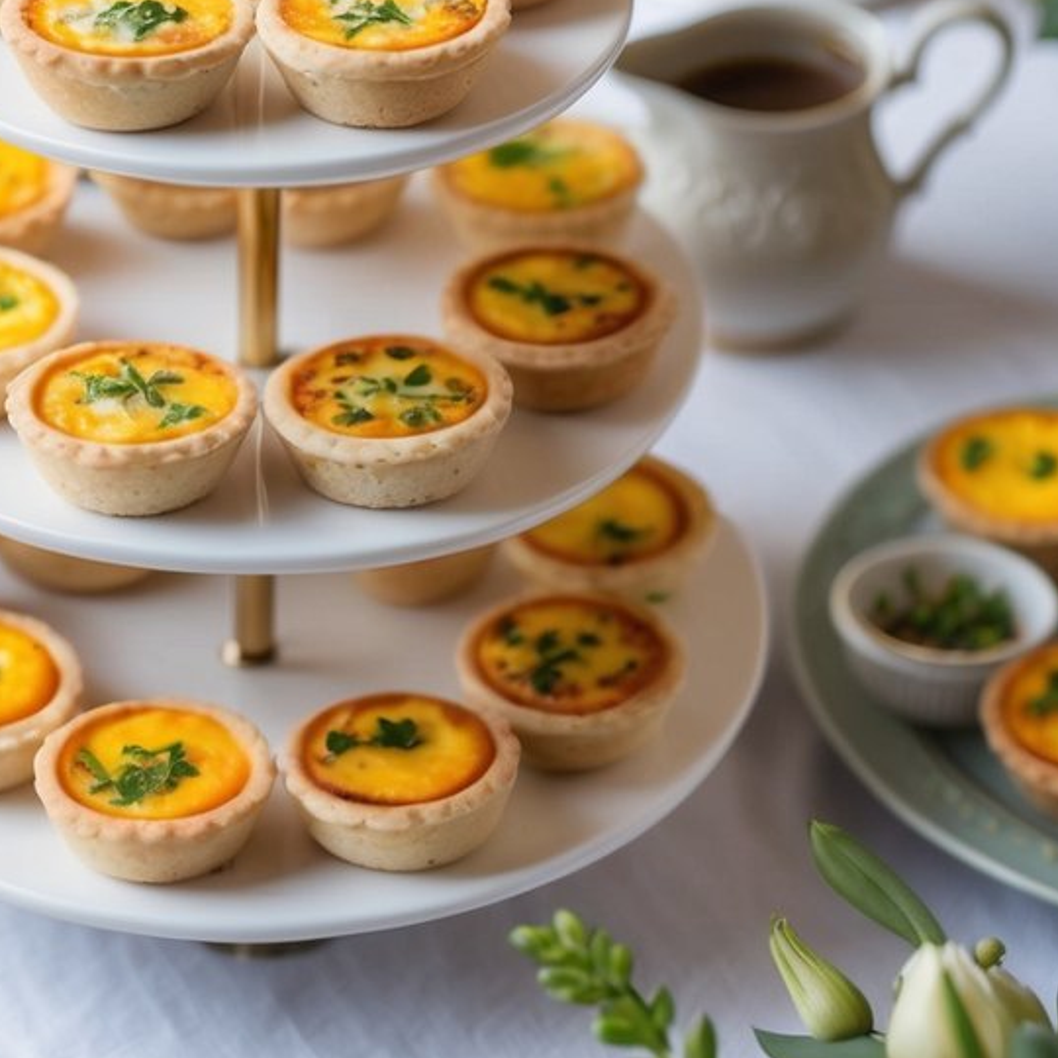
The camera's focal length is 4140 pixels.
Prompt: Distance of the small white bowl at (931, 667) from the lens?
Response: 1.057 m

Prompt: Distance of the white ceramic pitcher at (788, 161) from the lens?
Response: 1.200 m

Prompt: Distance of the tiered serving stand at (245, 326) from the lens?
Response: 1.025 m

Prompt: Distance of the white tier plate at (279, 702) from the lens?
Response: 1.030 m

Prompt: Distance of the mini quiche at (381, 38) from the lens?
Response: 0.929 m

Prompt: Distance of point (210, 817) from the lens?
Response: 0.971 m

